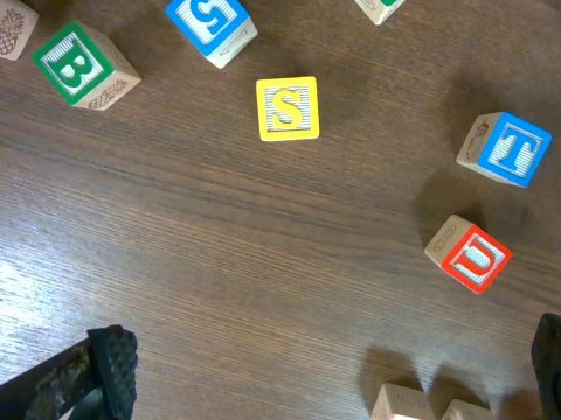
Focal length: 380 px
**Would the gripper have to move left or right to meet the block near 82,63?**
Left!

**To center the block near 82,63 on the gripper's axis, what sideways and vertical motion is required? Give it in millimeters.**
You'd move 118 mm to the left and 56 mm up.

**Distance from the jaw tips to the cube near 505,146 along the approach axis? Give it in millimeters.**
Approximately 120 mm.

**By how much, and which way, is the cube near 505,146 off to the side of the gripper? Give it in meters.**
Roughly 0.095 m to the right.

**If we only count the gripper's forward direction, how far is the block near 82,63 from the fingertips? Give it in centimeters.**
Something like 12.7 cm.

